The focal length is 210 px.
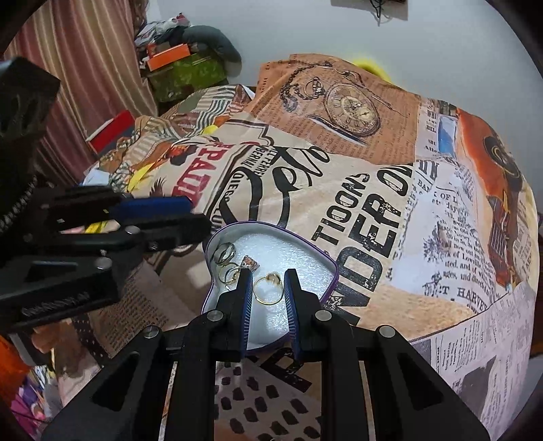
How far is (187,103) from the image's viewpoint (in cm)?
85.5

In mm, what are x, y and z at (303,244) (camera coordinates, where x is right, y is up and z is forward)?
(28, -14, 149)

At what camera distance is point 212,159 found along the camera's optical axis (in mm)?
241

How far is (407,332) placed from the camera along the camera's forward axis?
0.106 m

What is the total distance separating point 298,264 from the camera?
0.481 ft

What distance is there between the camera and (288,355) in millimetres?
129

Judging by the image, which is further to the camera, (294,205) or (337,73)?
(337,73)

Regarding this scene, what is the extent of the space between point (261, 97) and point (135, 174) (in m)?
0.302

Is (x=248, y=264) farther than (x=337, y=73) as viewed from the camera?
No

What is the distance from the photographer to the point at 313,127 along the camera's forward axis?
1.152 ft

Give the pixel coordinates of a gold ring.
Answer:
(268, 287)

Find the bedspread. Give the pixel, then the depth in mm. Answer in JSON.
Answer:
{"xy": [373, 190], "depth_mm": 192}

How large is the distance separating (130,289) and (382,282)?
0.227 meters

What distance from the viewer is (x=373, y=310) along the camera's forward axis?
0.138 metres

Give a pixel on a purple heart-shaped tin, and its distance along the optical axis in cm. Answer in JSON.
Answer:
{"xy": [326, 264], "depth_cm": 13.8}

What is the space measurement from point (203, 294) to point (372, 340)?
0.145 meters

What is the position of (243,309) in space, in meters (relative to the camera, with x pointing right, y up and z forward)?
(-0.009, -0.036, 0.085)

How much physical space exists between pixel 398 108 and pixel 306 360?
56.4 cm

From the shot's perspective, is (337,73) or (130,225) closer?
(130,225)

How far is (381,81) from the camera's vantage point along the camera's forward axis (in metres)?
0.409
